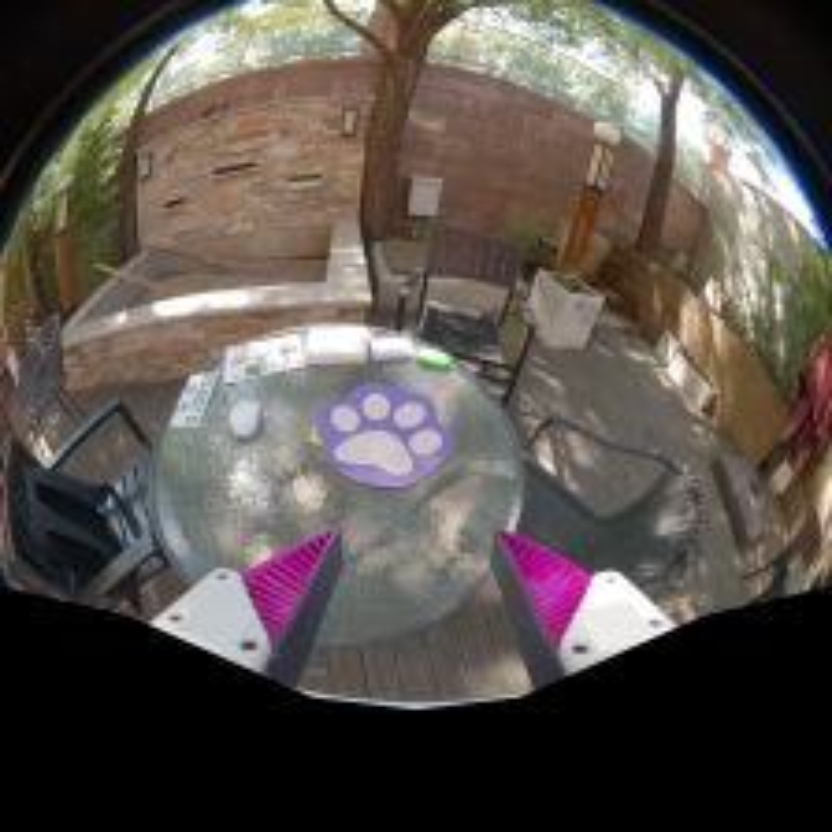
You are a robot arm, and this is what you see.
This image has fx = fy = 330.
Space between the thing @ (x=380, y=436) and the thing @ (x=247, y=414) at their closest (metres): 0.117 m
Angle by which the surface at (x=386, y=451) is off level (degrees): 0 degrees
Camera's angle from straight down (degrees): 45 degrees
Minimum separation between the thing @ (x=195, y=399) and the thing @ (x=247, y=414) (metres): 0.094 m
